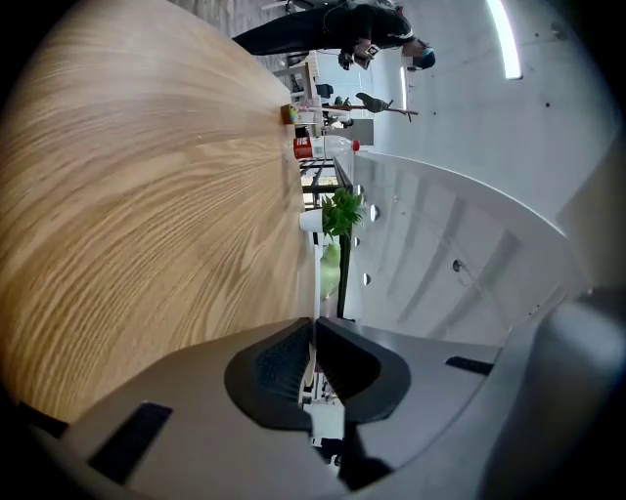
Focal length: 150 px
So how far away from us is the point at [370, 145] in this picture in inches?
165.5
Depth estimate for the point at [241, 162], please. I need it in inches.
7.7
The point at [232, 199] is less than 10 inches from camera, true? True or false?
true
